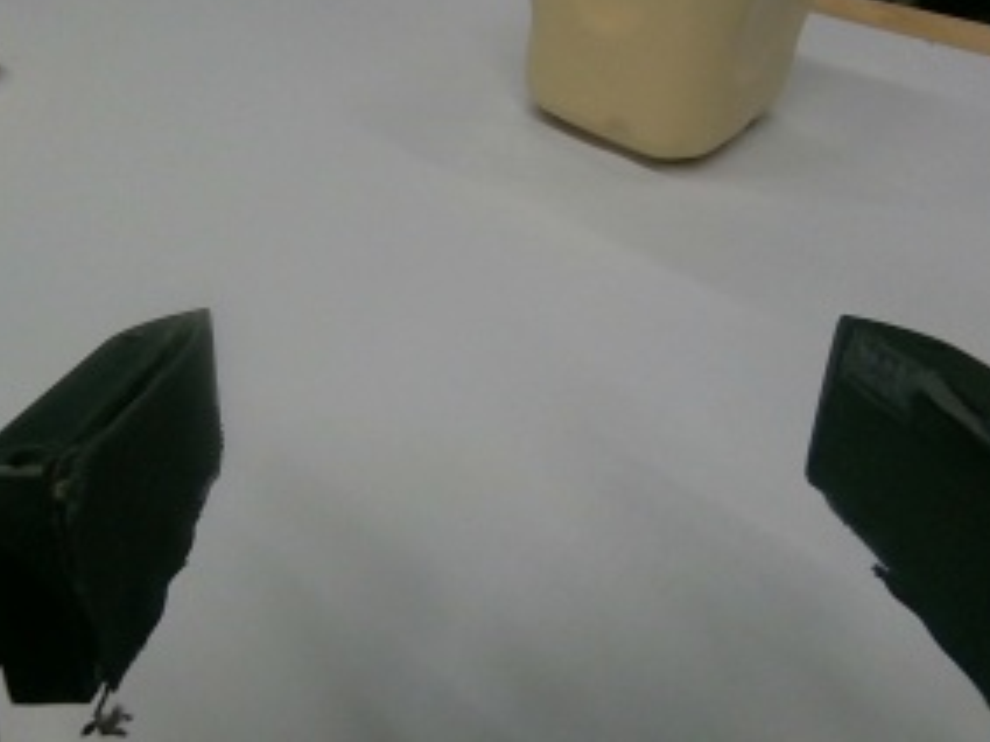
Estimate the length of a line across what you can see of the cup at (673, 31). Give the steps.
True span ≈ 9.6 cm
Endpoints: (529, 31), (799, 31)
Span in pixels = 799 - 529 = 270 px
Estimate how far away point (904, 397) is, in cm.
7.9
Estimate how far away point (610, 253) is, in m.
0.243
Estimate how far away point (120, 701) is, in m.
0.145
